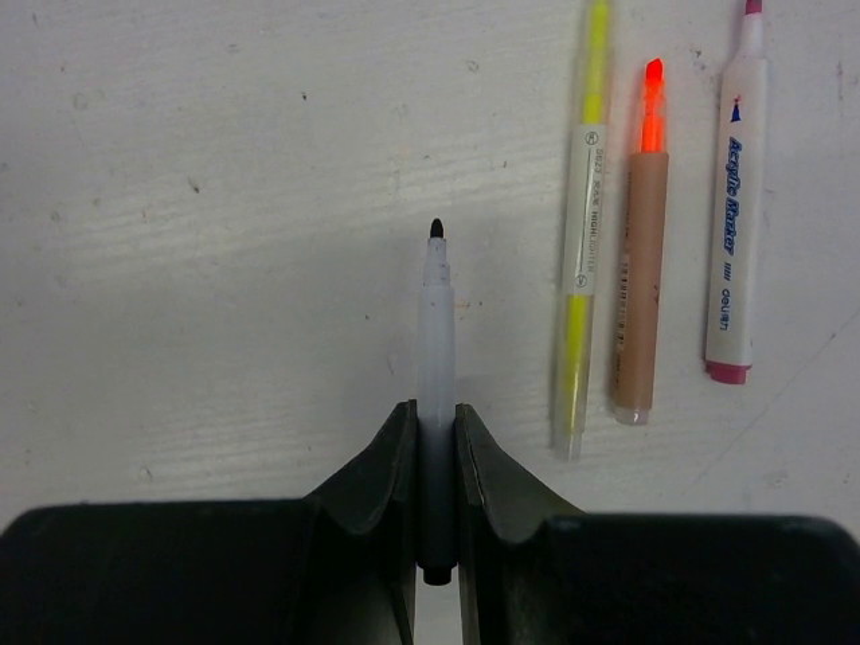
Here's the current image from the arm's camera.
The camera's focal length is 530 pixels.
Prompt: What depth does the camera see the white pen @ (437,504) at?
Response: About 4.6 inches.

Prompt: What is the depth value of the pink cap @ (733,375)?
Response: About 6.2 inches.

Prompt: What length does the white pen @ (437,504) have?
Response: About 3.8 inches.

